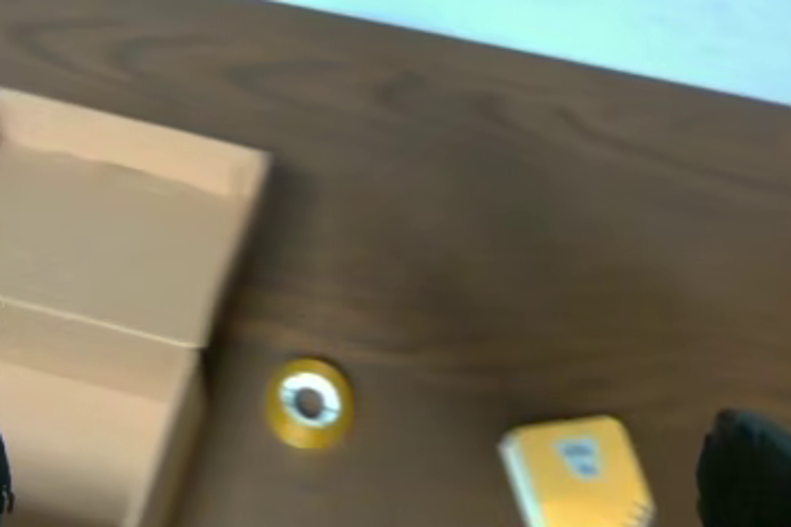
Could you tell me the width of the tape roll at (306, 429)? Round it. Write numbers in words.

five centimetres

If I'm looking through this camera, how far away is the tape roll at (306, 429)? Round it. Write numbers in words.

forty-six centimetres

